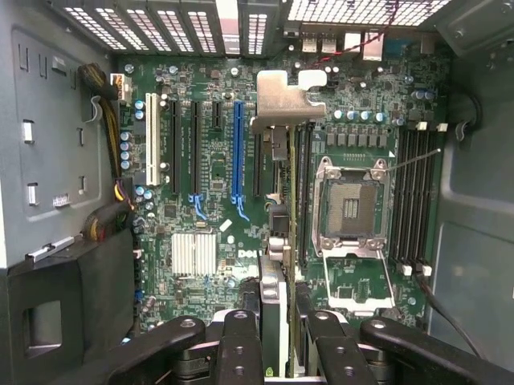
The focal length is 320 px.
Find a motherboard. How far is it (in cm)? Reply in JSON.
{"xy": [207, 180], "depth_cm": 31.4}
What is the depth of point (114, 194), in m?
0.311
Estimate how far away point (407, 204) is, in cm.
31.9
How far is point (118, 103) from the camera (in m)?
0.292
